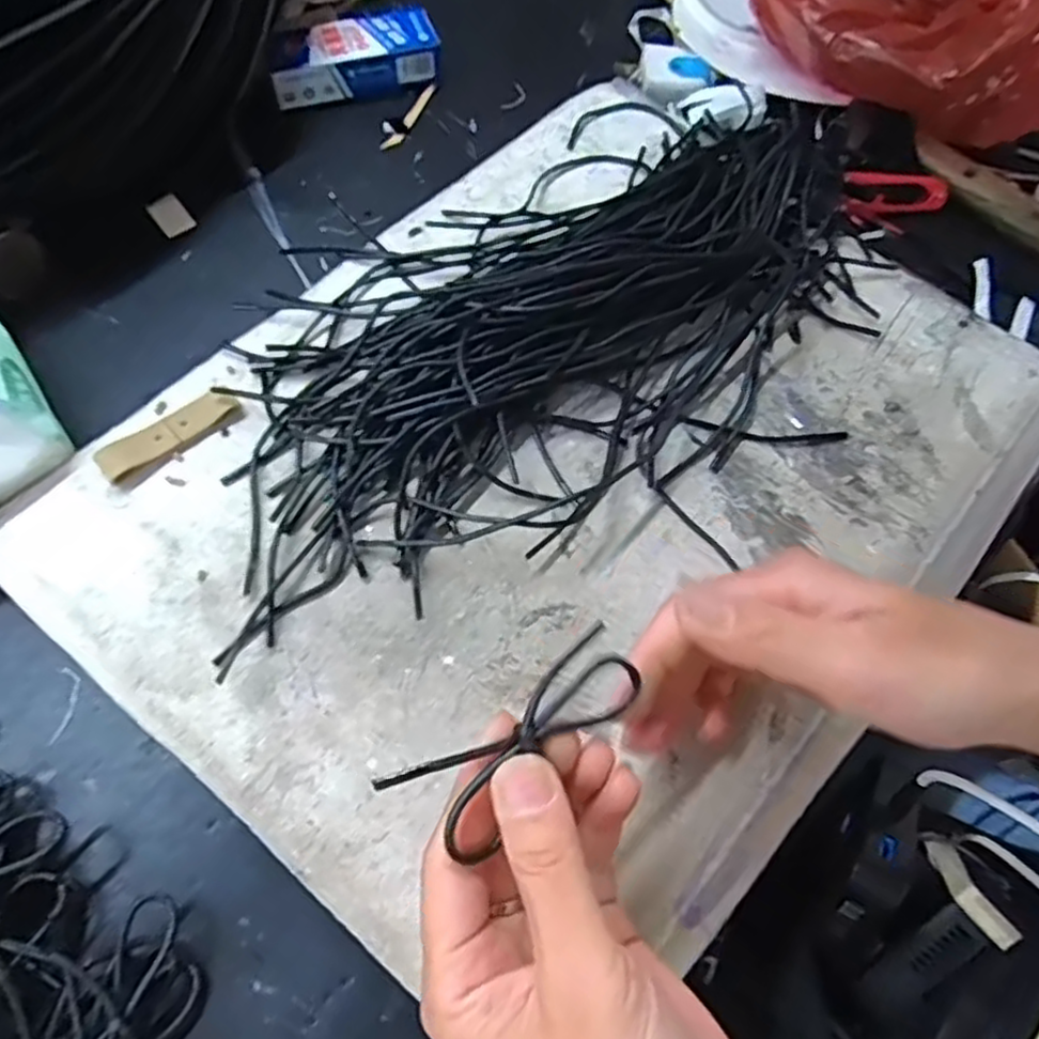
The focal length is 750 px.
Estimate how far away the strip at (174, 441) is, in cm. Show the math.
Edge pixels: (101, 470), (237, 399)
Physical span ~ 6.4 cm
Span in pixels = sqrt((237 - 101)**2 + (470 - 399)**2) = 153 px
Depth = focal length * physical span / span in pixels = 750 * 6.4 / 153 = 31.4 cm
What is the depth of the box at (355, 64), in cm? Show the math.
Edge pixels: (271, 75), (440, 41)
Physical span ~ 10.5 cm
Span in pixels = sqrt((440 - 271)**2 + (75 - 41)**2) = 172 px
Depth = focal length * physical span / span in pixels = 750 * 10.5 / 172 = 45.8 cm
